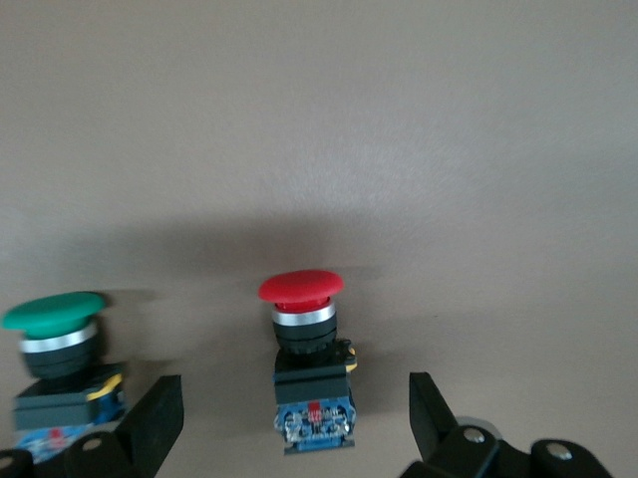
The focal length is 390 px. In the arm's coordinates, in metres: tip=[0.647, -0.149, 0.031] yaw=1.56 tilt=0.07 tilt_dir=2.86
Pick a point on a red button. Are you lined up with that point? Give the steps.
Red button: at (302, 344)
Where the gripper would land: (296, 373)
Gap right in the picture ≈ 0.003 m
Gap up in the picture ≈ 0.013 m
Picture right, in the arm's axes = (cos(yaw), sin(yaw)) = (cos(1.56), sin(1.56)) = (0.011, 1.000)
Picture up, in the arm's axes = (-sin(yaw), cos(yaw)) = (-1.000, 0.011)
Move = gap right · picture right + gap up · picture up = 0.003 · (0.011, 1.000) + 0.013 · (-1.000, 0.011) = (-0.013, 0.003) m
Goal = tip + move = (0.647, -0.149) + (-0.013, 0.003) = (0.634, -0.146) m
Distance to move = √((-0.013)² + 0.003²) = 0.013 m
Lined up (within 0.02 m)? 0.013 < 0.02, so yes
